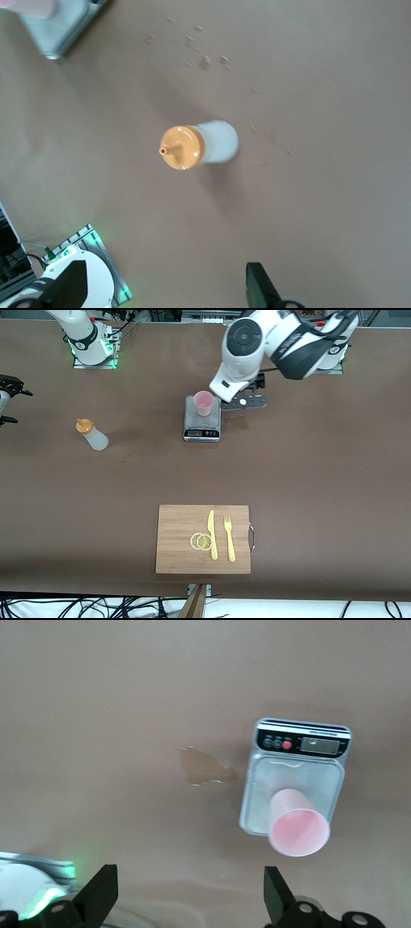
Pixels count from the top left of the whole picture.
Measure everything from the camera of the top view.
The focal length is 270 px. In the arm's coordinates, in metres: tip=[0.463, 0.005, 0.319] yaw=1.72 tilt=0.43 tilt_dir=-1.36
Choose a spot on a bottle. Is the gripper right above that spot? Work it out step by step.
Bottle: pixel (203, 144)
Going straight down, the gripper lands at: (258, 178)
Offset right in the picture ≈ -0.043 m
Offset up in the picture ≈ 0.064 m
Picture right, in the arm's axes = (cos(yaw), sin(yaw)) = (cos(1.72), sin(1.72)) = (-0.149, 0.989)
Picture up, in the arm's axes = (-sin(yaw), cos(yaw)) = (-0.989, -0.149)
Move = offset right * picture right + offset up * picture up = -0.043 * (-0.149, 0.989) + 0.064 * (-0.989, -0.149) = (-0.057, -0.052) m
Goal = tip + move = (0.463, 0.005) + (-0.057, -0.052) = (0.406, -0.047) m
Length of the move = sqrt((-0.057)^2 + (-0.052)^2) = 0.077 m
Lined up (within 0.02 m)? 0.077 >= 0.02, so no
